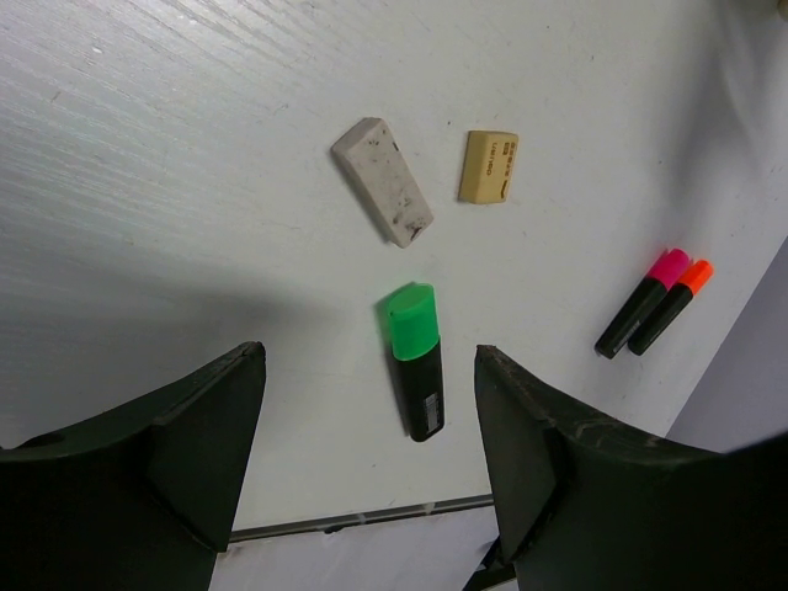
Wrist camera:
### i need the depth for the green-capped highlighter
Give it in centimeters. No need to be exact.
about 23cm

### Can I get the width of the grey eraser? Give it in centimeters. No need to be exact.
about 2cm

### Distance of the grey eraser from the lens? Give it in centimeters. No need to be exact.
about 18cm

